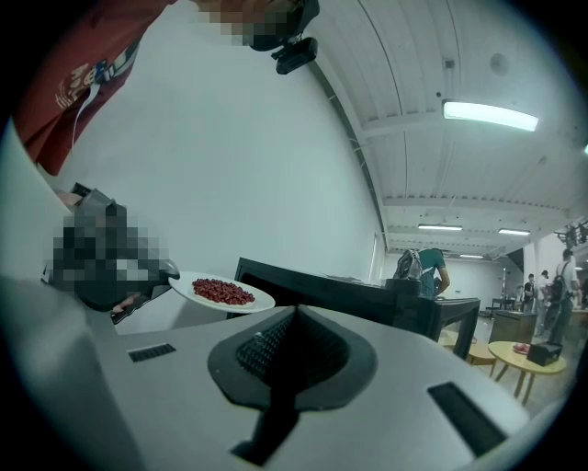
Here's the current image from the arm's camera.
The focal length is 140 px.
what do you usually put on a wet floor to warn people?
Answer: a wet floor sign
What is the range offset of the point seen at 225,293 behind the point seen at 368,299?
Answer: 3 centimeters
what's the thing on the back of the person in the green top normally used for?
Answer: It's a backpack, used for carrying your stuff around hands-free.
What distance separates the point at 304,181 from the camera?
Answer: 87 centimeters
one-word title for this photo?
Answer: Workshop
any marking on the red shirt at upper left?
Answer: Yes, there's a printed graphic on it with some white and blue in it.
